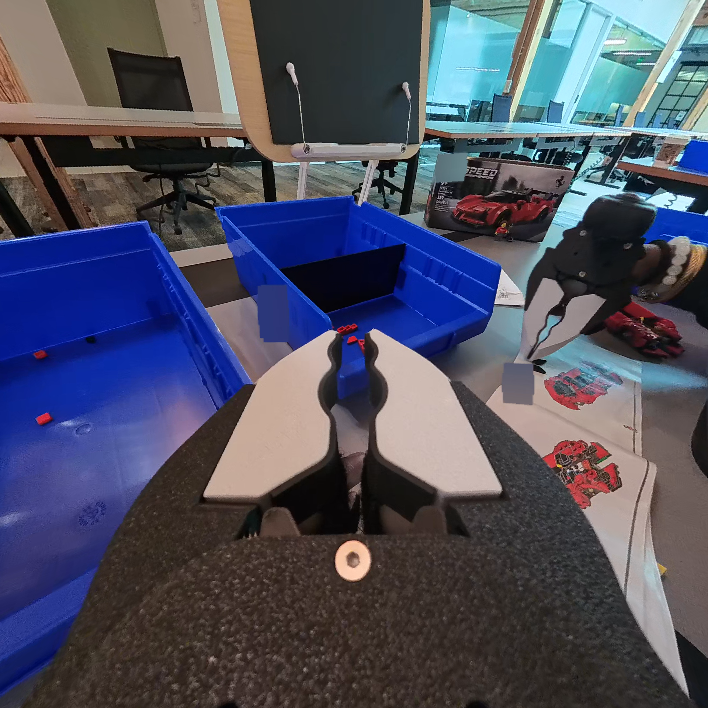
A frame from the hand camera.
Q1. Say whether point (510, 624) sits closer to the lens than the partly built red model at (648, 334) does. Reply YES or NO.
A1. YES

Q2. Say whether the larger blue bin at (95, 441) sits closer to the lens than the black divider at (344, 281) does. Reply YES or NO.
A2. YES

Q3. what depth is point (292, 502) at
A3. 6.7 centimeters

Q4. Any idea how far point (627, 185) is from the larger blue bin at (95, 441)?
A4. 233.1 centimeters

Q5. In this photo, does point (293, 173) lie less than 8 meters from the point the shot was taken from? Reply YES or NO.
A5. YES

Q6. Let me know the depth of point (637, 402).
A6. 31.7 centimeters

